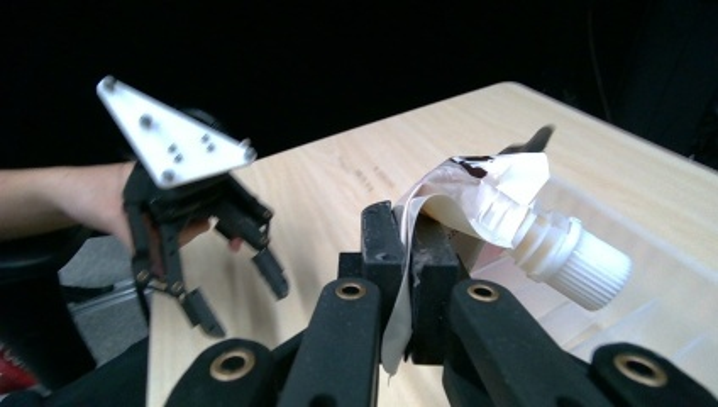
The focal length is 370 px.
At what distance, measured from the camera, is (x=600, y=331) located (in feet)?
0.88

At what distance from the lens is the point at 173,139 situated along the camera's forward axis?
225mm

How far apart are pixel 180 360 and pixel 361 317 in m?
0.32

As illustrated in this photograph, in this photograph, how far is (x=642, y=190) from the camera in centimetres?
40.0

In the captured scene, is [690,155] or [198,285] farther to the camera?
[690,155]

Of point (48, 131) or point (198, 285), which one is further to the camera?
point (48, 131)

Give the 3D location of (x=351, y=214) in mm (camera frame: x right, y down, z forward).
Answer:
(-8, 13, 429)

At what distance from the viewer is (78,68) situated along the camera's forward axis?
754 millimetres

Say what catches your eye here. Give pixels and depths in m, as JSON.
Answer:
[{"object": "spouted pouch", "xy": [508, 211], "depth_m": 0.092}]

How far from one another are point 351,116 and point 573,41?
2.797 ft

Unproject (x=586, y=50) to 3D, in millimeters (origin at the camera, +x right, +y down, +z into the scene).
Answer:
(785, -527, 1256)

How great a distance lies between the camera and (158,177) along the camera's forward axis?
0.709 feet

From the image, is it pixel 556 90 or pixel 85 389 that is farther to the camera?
pixel 556 90

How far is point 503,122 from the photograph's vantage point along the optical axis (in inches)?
21.42

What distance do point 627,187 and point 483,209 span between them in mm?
415

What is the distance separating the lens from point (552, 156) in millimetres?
467

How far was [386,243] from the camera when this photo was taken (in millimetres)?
83

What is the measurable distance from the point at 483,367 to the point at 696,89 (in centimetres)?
142.3
